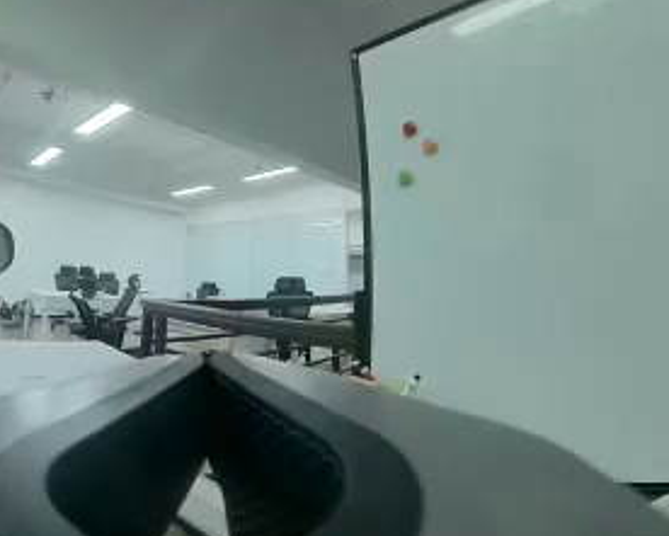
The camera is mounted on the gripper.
the spot at pixel (49, 323)/the spot at pixel (461, 243) farther from lens: the spot at pixel (49, 323)
3D dist the spot at pixel (98, 190) to the spot at pixel (415, 144): 574 cm
distance camera to the spot at pixel (98, 190): 489 cm
the spot at pixel (100, 88) depth (from camera): 156 cm
Euclidean distance the spot at pixel (49, 323) to the spot at pixel (461, 243): 493 cm
lens-to-spot at pixel (415, 144) distance: 74 cm
camera range to the spot at pixel (136, 3): 156 cm
